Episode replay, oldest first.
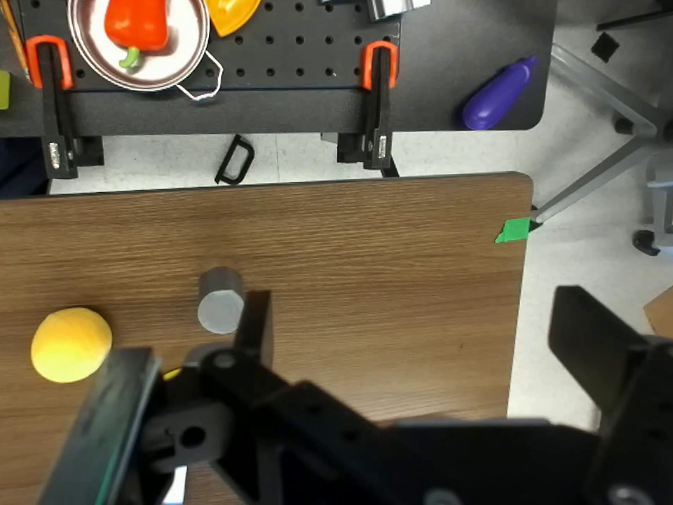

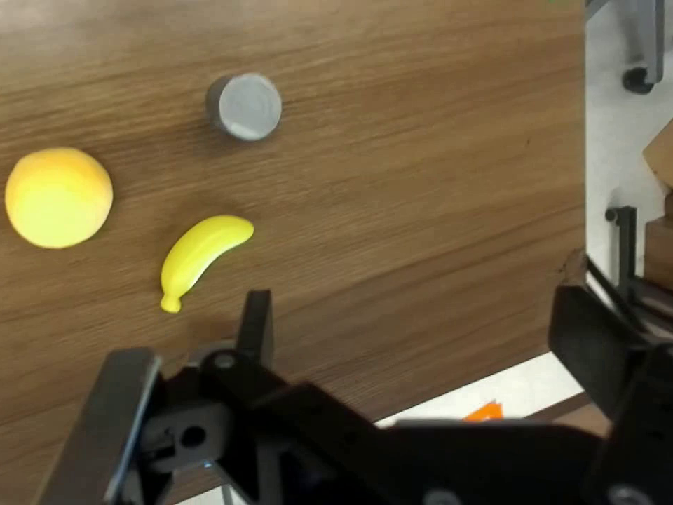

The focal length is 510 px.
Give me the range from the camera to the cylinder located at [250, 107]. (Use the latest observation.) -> 340 mm from the camera.
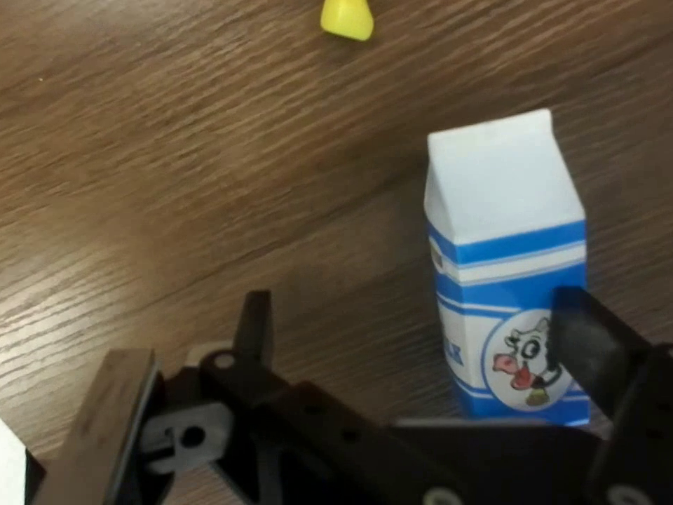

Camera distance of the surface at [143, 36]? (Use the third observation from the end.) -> The camera is 420 mm from the surface at [143, 36].
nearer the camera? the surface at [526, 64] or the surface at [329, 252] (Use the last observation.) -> That would be the surface at [526, 64].
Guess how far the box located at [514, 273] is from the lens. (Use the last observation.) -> That's 152 mm.
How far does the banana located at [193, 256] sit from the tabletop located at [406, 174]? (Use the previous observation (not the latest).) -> Roughly 199 mm in a straight line.
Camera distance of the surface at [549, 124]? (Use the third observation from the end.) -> The surface at [549, 124] sits about 1344 mm away.
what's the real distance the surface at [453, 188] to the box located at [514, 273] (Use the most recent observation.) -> Roughly 31 mm.
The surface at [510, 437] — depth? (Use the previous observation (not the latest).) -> 94 mm, roughly.
